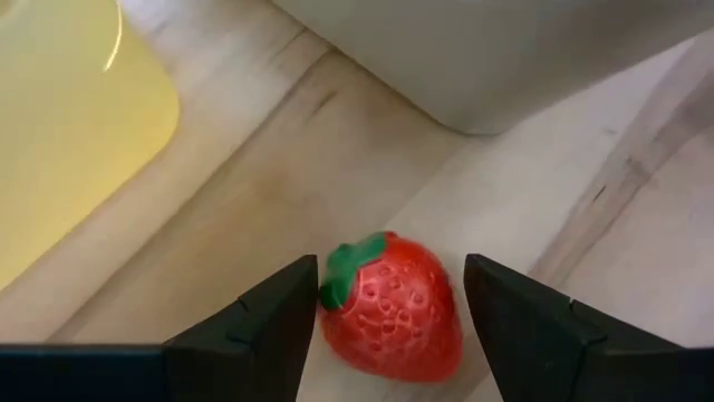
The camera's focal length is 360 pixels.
The image puts the yellow board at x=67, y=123 at a depth of 8 cm.
The camera depth at the strawberry is 9 cm.
The side-to-side move that centers the gripper on the yellow board is 8 cm to the left.
